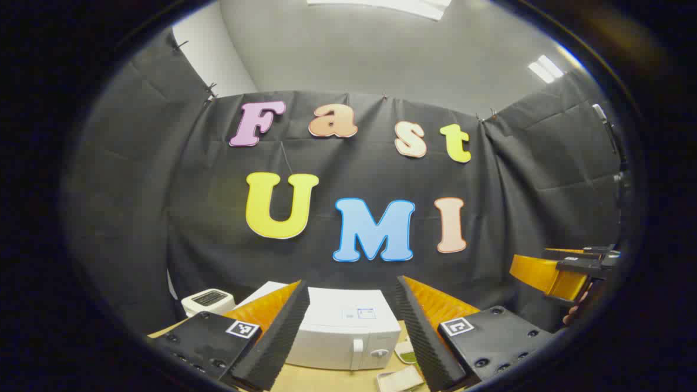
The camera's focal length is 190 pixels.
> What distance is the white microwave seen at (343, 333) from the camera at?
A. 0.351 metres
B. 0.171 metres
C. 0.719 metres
A.
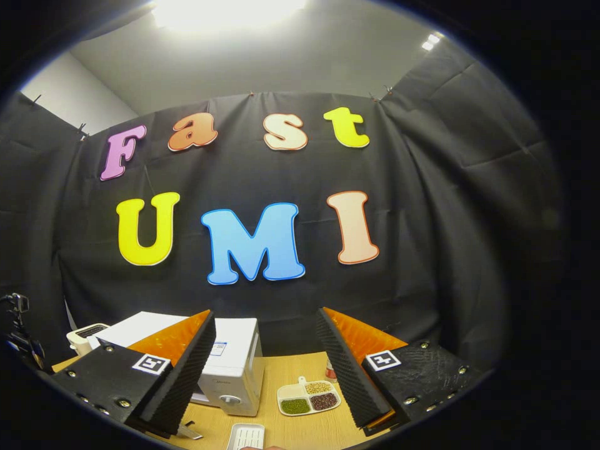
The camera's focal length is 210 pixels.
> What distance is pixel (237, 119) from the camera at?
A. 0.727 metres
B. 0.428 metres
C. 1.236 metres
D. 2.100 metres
A.
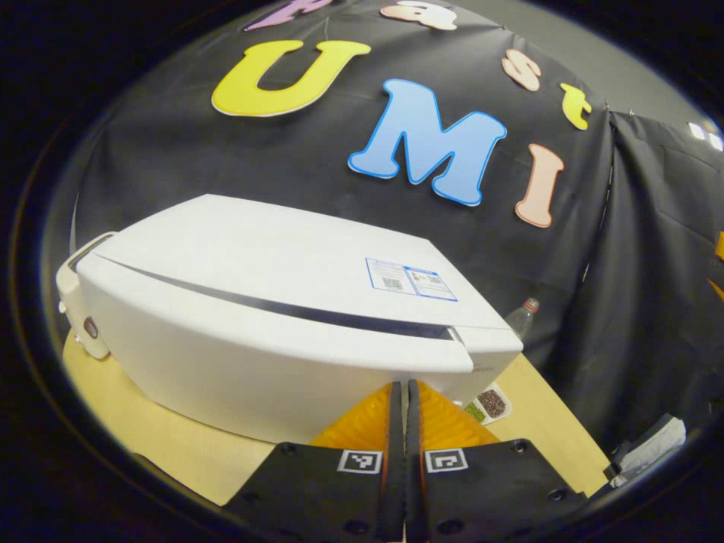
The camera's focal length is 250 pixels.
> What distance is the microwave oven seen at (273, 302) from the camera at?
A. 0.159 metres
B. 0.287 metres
A.
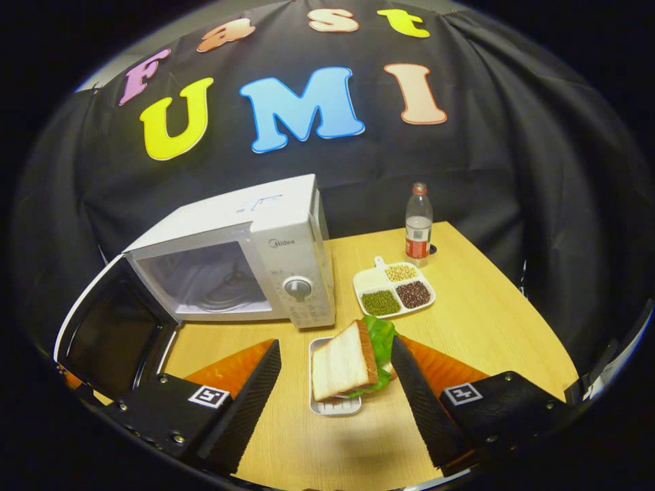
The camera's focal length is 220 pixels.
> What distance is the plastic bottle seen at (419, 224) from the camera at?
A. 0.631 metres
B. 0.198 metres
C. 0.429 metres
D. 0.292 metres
C.
